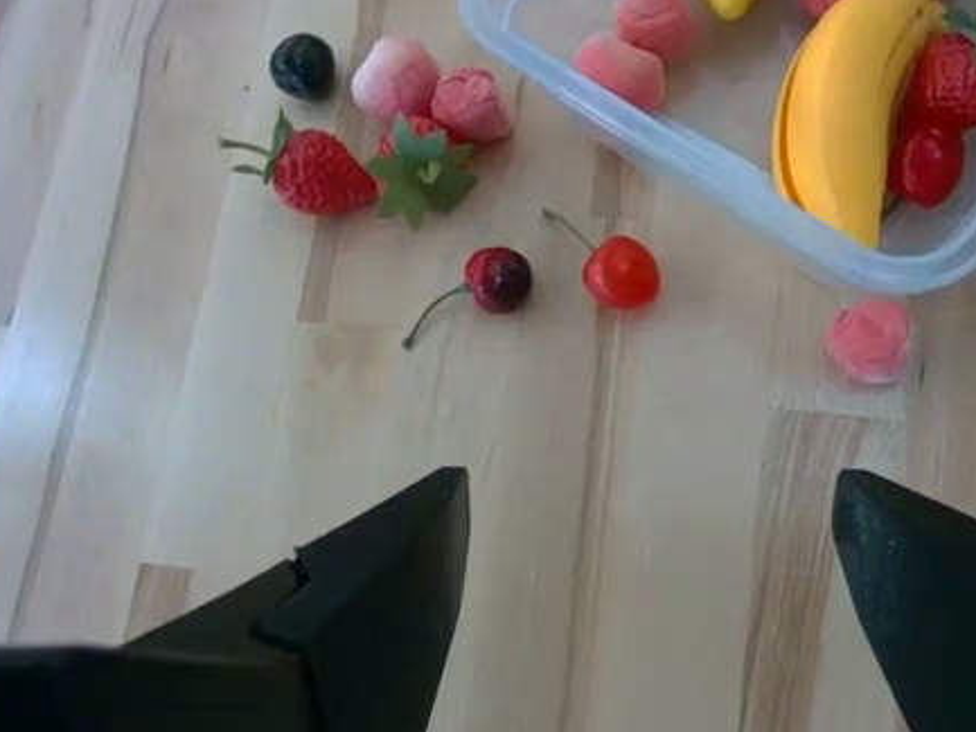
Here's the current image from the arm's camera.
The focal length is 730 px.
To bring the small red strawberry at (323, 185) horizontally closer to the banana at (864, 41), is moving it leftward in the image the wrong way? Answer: Yes.
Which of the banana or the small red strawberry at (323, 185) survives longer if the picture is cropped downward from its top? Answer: The small red strawberry.
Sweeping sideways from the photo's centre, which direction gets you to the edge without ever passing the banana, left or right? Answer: Left.
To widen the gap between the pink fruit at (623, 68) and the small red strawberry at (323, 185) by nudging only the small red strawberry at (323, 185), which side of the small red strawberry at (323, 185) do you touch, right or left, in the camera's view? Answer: Right.
